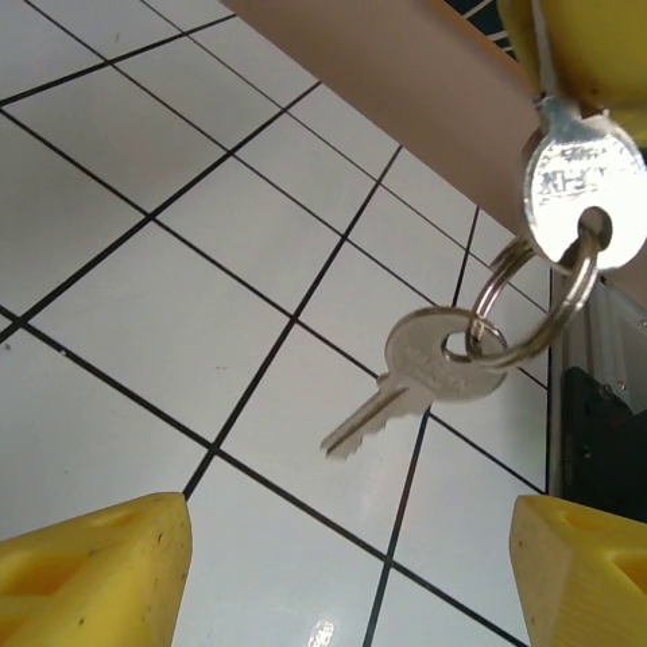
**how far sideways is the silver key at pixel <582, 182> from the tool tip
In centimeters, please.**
2.4 centimeters to the right

